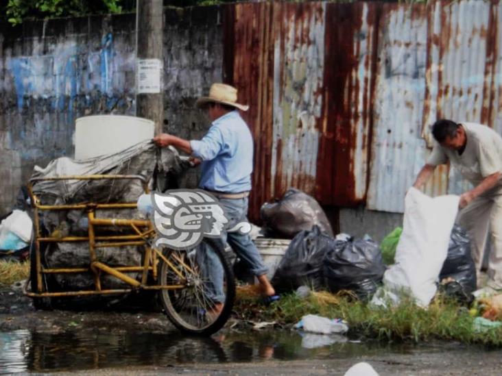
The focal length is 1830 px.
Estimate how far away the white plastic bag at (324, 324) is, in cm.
1279.3
